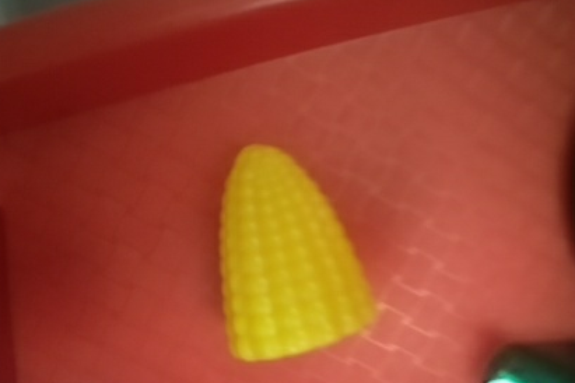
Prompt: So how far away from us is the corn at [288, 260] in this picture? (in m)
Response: 0.086

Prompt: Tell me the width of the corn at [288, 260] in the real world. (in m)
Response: 0.026

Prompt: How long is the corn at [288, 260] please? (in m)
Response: 0.043

